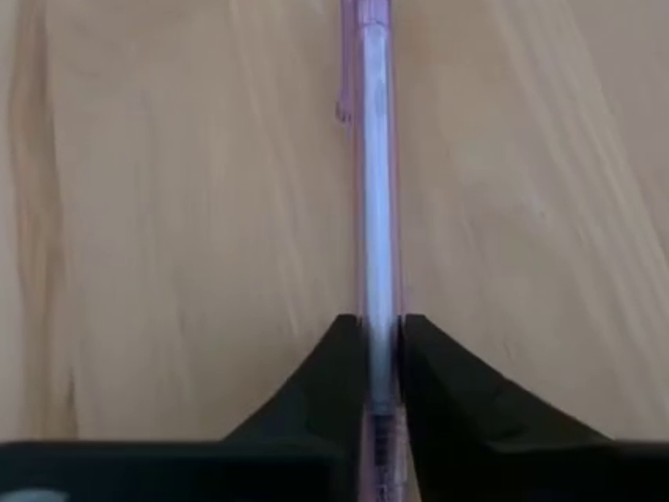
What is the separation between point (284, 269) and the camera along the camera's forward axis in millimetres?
104

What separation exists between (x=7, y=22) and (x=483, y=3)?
11.0 cm

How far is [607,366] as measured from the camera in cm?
11.0

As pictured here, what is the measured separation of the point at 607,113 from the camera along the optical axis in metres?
0.12

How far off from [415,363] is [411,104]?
0.06 metres

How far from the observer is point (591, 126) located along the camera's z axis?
122 millimetres

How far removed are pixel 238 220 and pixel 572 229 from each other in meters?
0.07

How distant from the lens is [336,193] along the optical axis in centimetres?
10.9

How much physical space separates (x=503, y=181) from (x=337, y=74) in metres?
0.04

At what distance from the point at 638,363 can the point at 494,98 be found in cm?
6.8

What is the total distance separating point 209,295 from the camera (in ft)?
0.33

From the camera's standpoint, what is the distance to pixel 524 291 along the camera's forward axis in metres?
0.11

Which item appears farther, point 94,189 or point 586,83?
point 586,83

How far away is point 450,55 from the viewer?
121 millimetres

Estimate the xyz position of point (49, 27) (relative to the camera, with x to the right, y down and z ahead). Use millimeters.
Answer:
(-62, -49, 108)

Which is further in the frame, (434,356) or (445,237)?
(445,237)

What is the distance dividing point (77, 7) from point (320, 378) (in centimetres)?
9.8

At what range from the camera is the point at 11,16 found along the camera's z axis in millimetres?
108

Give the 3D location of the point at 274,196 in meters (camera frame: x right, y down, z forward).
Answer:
(-0.013, -0.011, 0.107)

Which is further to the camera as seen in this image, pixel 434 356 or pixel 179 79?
pixel 179 79

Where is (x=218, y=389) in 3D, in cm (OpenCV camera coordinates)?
(-2.2, 2.7, 9.7)
